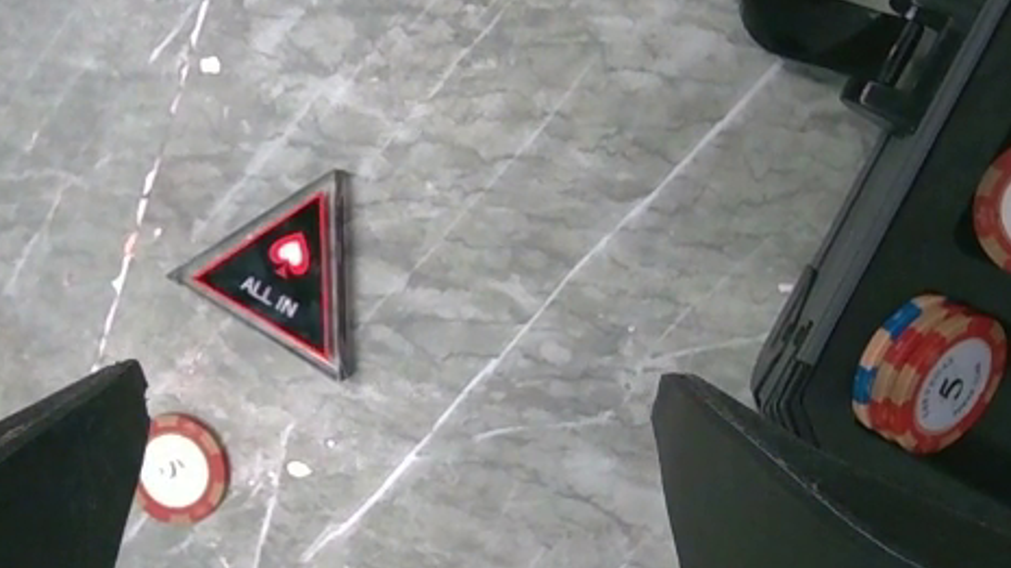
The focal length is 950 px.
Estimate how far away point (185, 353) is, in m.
0.335
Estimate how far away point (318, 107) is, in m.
0.317
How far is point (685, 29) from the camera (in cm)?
29.0
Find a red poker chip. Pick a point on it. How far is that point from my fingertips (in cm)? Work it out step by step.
Where the fingertips would meet: pixel (396, 388), depth ≈ 14.9 cm
Red poker chip: pixel (188, 464), depth ≈ 33.6 cm
Forward = object depth − fingertip depth = 33.6 − 14.9 = 18.7 cm
Right of the fingertips ≈ -8.1 cm
Down from the fingertips ≈ 5.1 cm
Total distance = √(forward² + right² + down²) = √(18.7² + (-8.1)² + 5.1²) = 21.0 cm
